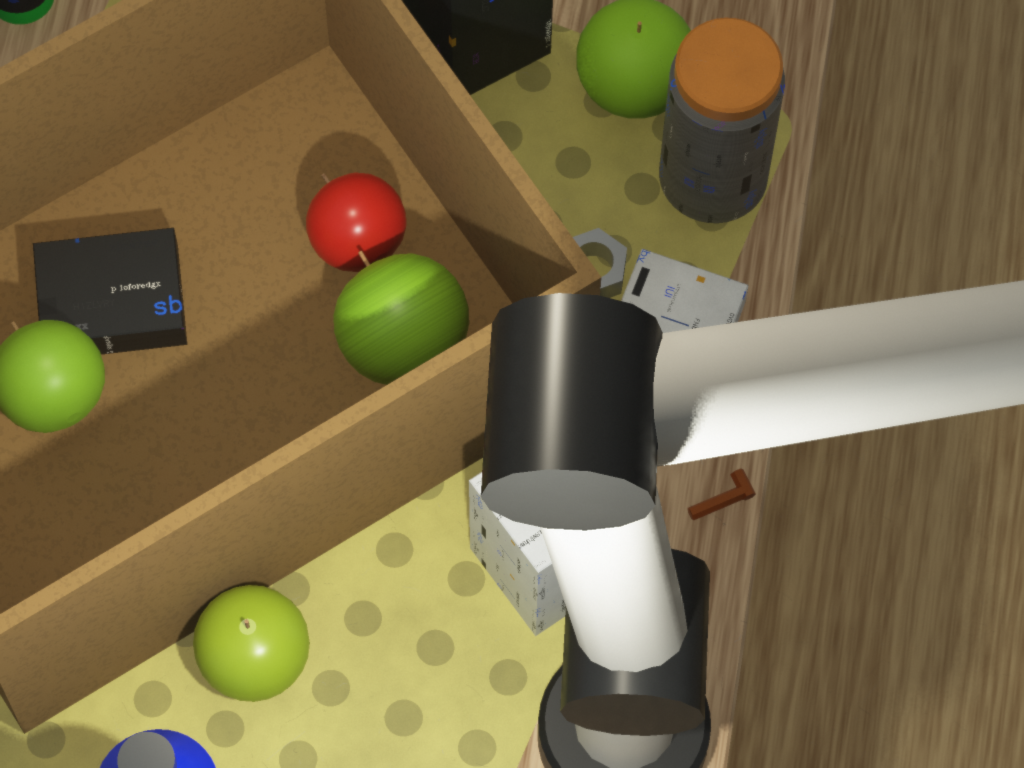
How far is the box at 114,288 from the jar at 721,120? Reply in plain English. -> roughly 39 cm
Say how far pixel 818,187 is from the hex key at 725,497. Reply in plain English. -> About 108 cm apart.
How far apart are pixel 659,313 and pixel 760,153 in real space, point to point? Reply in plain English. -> approx 12 cm
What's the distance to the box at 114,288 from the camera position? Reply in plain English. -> Around 196 cm.
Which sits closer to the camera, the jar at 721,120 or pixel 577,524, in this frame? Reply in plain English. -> Pixel 577,524, it seems.
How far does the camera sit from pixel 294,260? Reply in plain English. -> Roughly 200 cm.
